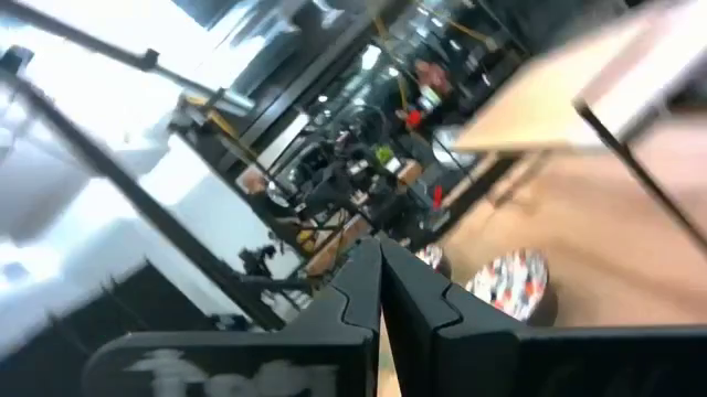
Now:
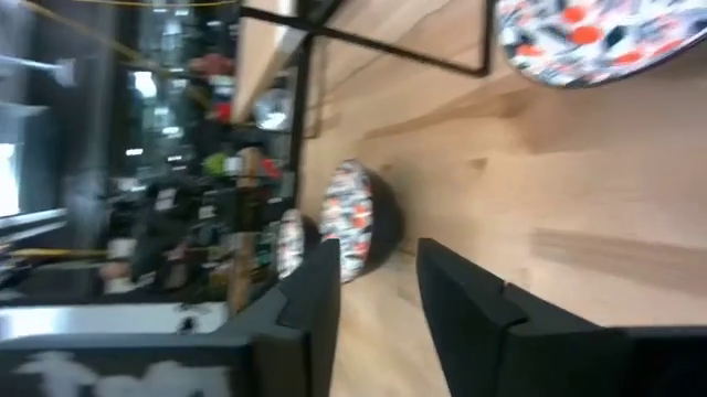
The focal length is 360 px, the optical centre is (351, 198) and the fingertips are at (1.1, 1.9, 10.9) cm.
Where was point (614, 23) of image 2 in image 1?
out of view
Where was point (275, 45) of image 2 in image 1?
[564, 135]
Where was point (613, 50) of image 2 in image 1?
out of view
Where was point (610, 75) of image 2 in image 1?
out of view
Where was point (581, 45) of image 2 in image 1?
out of view
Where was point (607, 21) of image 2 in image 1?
out of view
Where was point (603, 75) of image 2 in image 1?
out of view
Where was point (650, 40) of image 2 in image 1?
out of view
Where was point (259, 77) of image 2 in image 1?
[512, 142]
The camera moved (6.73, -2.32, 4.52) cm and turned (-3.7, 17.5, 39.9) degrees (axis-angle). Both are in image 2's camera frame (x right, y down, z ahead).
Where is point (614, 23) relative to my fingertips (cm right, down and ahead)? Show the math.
Same point in image 1: out of view, so can't triangulate
Depth by eye ≈ 16.8 cm
Right of the camera ≈ 12.4 cm
Down from the camera ≈ -8.3 cm
From the fingertips = (right, down, depth) − fingertips = (12.4, -8.3, 16.8) − (1.1, 1.9, 10.9) = (11.3, -10.2, 5.9) cm
If I closed now, would that point be between the fingertips? no
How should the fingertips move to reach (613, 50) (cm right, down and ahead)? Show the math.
Same point in image 1: out of view, so can't triangulate
Depth by eye ≈ 16.2 cm
Right of the camera ≈ 12.0 cm
Down from the camera ≈ -6.8 cm
From the fingertips = (right, down, depth) − fingertips = (12.0, -6.8, 16.2) − (1.1, 1.9, 10.9) = (10.9, -8.7, 5.3) cm
If I closed now, would that point be between the fingertips? no
